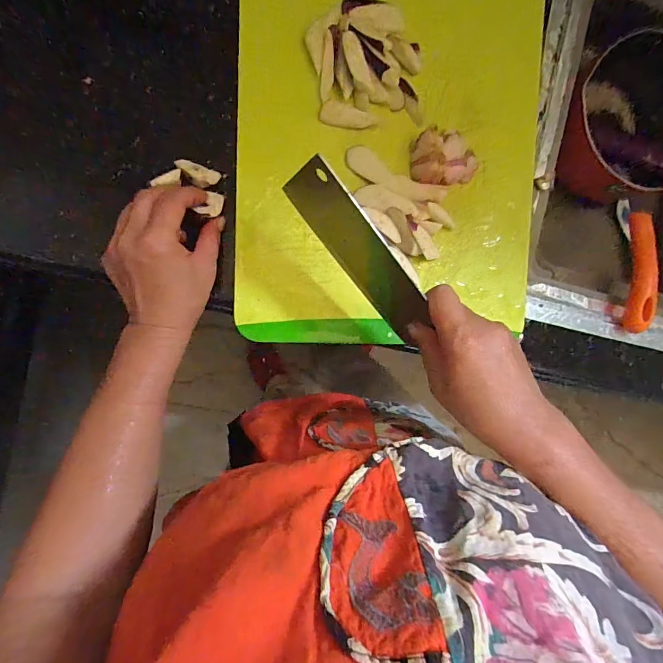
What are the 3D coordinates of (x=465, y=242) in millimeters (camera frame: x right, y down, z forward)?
(134, -89, 389)

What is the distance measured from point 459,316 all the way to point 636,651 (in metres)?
0.183

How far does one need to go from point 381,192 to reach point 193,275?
7.18 inches

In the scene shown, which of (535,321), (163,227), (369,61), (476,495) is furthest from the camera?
(535,321)

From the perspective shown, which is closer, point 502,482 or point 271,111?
point 502,482

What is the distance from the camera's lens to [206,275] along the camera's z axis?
12.73 inches

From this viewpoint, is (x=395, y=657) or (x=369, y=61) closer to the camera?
(x=395, y=657)

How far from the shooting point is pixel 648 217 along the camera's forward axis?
43.7 centimetres

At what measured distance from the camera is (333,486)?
0.763 ft

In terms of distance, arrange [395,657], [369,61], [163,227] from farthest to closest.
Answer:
[369,61]
[163,227]
[395,657]

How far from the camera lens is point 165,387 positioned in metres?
0.307

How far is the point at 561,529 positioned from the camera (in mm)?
224

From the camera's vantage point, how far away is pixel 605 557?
222mm

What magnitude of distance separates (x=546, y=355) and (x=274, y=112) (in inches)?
15.01

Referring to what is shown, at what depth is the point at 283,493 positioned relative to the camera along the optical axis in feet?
0.757

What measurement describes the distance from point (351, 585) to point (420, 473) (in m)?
0.080

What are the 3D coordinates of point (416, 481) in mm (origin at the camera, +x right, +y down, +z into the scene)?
(52, 92, 239)

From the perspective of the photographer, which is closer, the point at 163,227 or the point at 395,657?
the point at 395,657

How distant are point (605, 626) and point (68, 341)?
1.661 ft

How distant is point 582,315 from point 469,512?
31.3 centimetres

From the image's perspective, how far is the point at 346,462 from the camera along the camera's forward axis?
24.9 cm

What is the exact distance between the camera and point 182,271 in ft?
0.988

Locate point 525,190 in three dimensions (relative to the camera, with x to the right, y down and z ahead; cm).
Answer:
(19.8, -14.4, 39.7)
